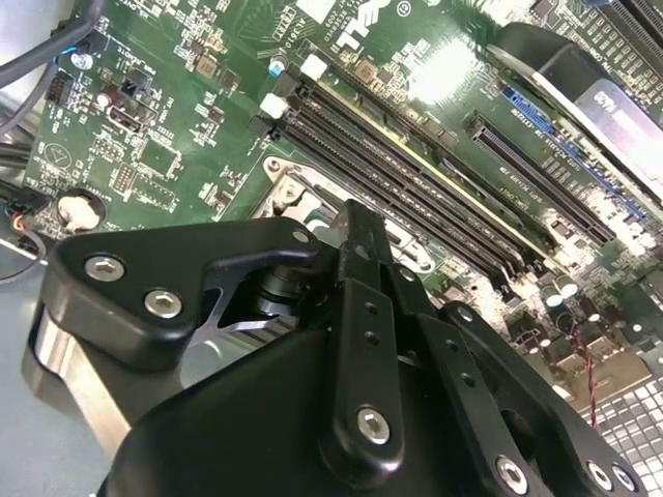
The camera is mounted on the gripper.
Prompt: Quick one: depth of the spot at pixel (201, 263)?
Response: Around 8.5 centimetres

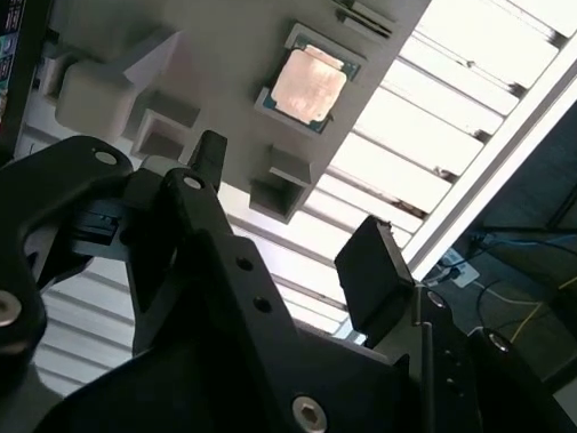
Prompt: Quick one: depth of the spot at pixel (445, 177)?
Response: Around 37.8 centimetres

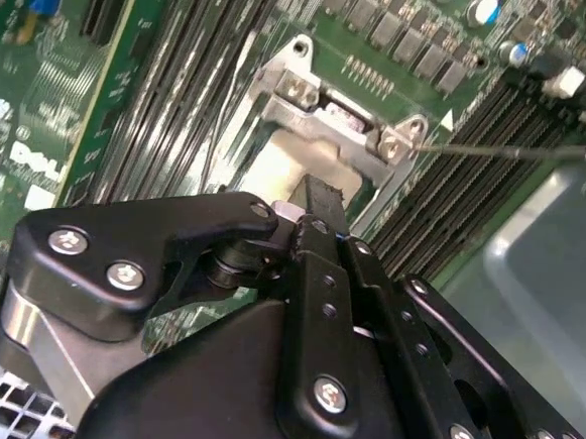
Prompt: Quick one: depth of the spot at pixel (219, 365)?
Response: Around 6.6 centimetres

